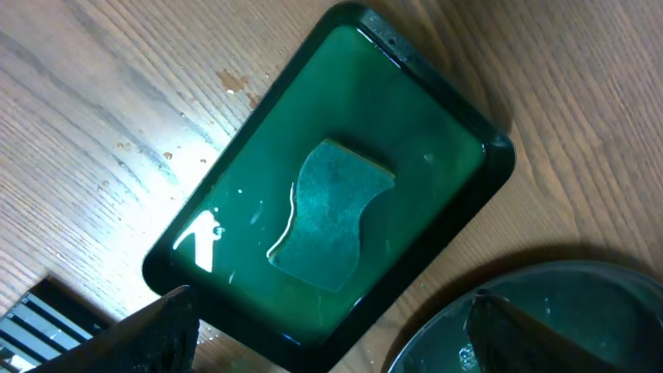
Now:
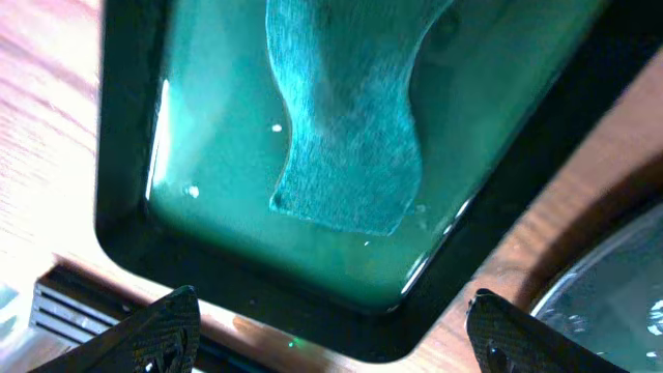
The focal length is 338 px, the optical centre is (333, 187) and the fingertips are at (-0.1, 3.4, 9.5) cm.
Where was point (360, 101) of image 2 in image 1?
[340, 219]
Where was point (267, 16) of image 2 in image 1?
[305, 167]
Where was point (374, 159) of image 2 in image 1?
[338, 247]
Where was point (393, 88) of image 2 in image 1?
[355, 215]
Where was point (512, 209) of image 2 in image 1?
[399, 287]
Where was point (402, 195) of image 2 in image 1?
[347, 270]
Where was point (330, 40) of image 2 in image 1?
[335, 188]
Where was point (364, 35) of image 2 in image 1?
[351, 190]
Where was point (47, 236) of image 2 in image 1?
[51, 254]
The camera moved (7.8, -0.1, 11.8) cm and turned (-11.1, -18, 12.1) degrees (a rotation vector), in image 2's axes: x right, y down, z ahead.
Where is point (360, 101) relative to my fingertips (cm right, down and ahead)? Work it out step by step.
Same point in image 1: (340, 219)
Lens distortion: small
With the camera's turn undone = (340, 219) rotated by (11.1, 18, -12.1) degrees = (450, 139)
Parallax in x = 450 - 360 = 90 px
Pixels from centre = 450 - 333 = 117 px
Depth = (focal length × move right - pixels from centre × move ahead) / parallax = (338 × 7.8 - 117 × 11.8) / 90 = (2636.4 - 1380.6) / 90 = 1255.8 / 90 = 14.0 cm
Right of the camera = (x - centre x) × depth / focal length = (360 - 333) × 14.0 / 338 = 1.1 cm
Down from the camera = (y - centre y) × depth / focal length = (101 - 187) × 14.0 / 338 = -3.6 cm
Offset = (right, down, depth) - fingertips = (1.1, -3.6, 14.0) - (-0.1, 3.4, 9.5) = (1.2, -7.0, 4.5) cm
Would the fingertips close on that exact spot? no
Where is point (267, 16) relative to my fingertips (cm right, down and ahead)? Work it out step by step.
Same point in image 1: (305, 167)
Lens distortion: small
With the camera's turn undone = (305, 167) rotated by (11.1, 18, -12.1) degrees = (402, 94)
Parallax in x = 402 - 267 = 135 px
Pixels from centre = 402 - 333 = 69 px
Depth = (focal length × move right - pixels from centre × move ahead) / parallax = (338 × 7.8 - 69 × 11.8) / 135 = (2636.4 - 814.2) / 135 = 1822.2 / 135 = 13.5 cm
Right of the camera = (x - centre x) × depth / focal length = (267 - 333) × 13.5 / 338 = -2.6 cm
Down from the camera = (y - centre y) × depth / focal length = (16 - 187) × 13.5 / 338 = -6.8 cm
Offset = (right, down, depth) - fingertips = (-2.6, -6.8, 13.5) - (-0.1, 3.4, 9.5) = (-2.5, -10.2, 4.0) cm
Would the fingertips close on that exact spot? no
